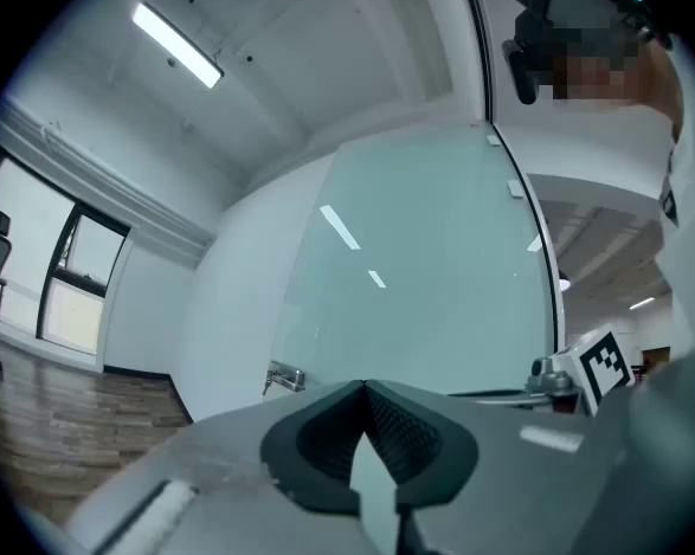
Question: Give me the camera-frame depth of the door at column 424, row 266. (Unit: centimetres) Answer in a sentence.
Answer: It's roughly 49 cm from the lens.

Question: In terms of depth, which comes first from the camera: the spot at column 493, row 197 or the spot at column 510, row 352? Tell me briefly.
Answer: Looks like the spot at column 510, row 352.

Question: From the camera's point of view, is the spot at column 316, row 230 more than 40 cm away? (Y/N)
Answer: Y

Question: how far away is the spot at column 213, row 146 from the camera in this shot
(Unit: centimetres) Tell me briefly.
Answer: Looks like 191 cm.

